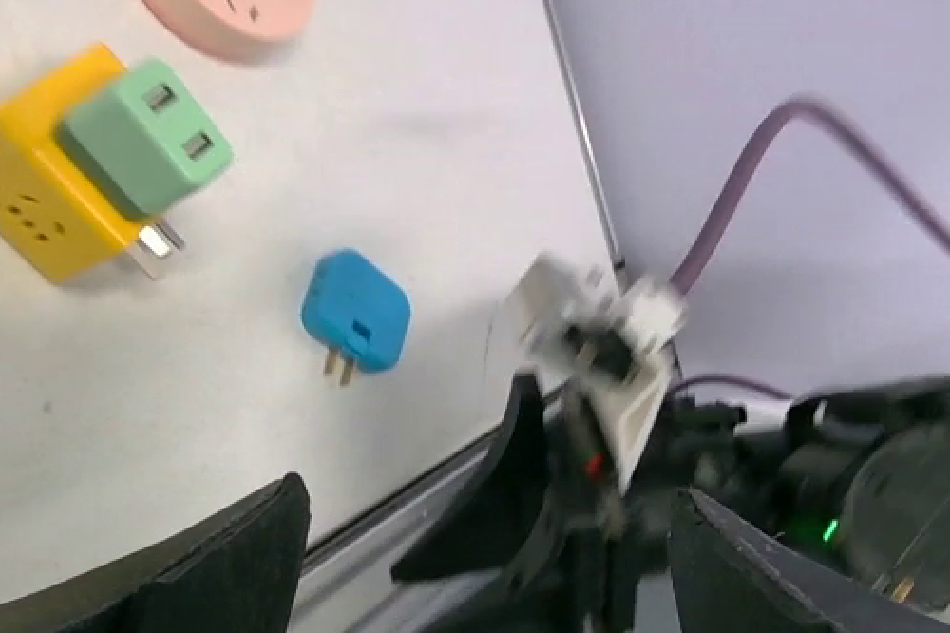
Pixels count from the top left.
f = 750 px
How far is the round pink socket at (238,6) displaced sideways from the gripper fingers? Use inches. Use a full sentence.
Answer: The side offset from the fingertips to the round pink socket at (238,6) works out to 5.4 inches left.
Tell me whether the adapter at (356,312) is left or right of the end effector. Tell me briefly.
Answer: The adapter at (356,312) is positioned to the gripper's left.
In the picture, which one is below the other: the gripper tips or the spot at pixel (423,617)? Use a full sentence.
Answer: In the picture, the spot at pixel (423,617) is below the gripper tips.
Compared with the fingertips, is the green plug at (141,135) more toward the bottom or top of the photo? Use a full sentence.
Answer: The green plug at (141,135) is nearer the top of the photo than the fingertips.
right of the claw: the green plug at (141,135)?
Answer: no
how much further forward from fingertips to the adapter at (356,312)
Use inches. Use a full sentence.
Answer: Ignoring sideways offset, the adapter at (356,312) is ahead of the fingertips along the gripper's pointing direction by 9.1 inches.
